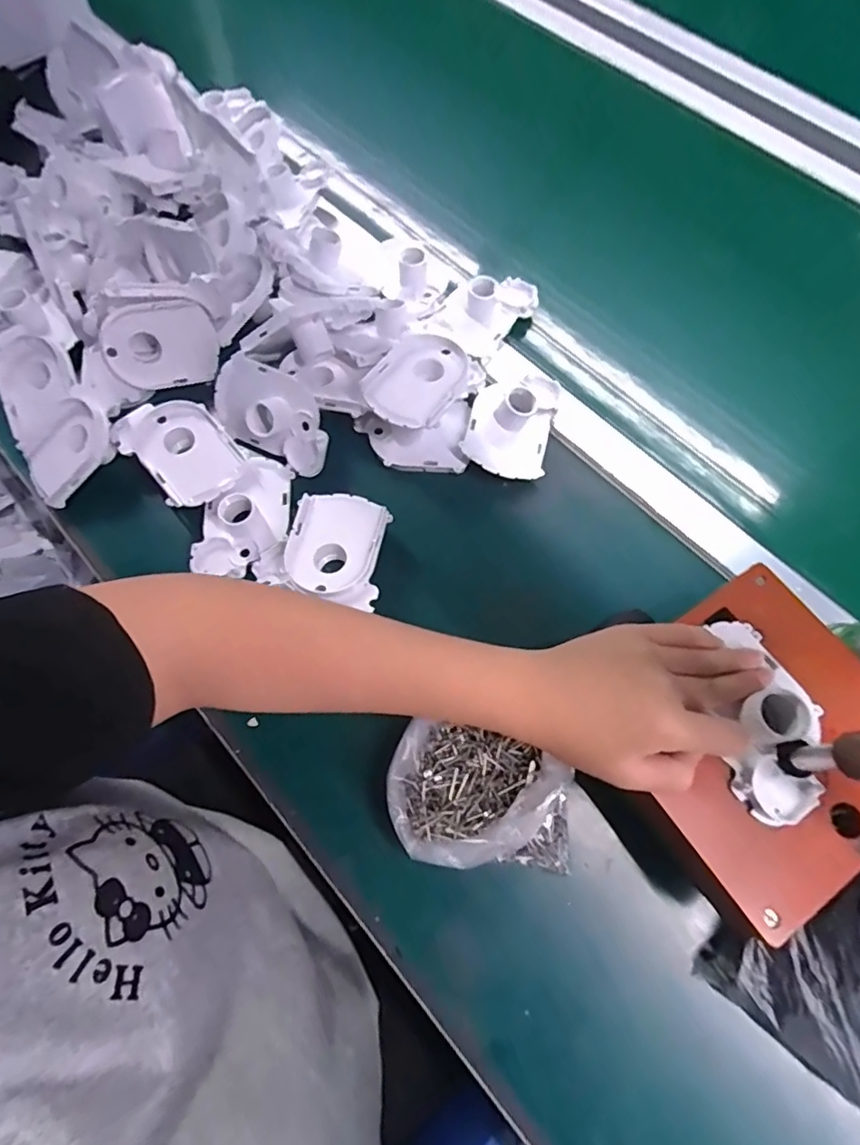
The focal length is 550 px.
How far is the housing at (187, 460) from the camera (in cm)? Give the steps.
Opposite edges: (136, 409), (218, 495)
Actual size ≈ 9.5 cm
Apparent size = √((218 - 136)² + (495 - 409)²) = 119 px
Distance = focal length × actual size / apparent size = 550 × 9.5 / 119 = 43.9 cm
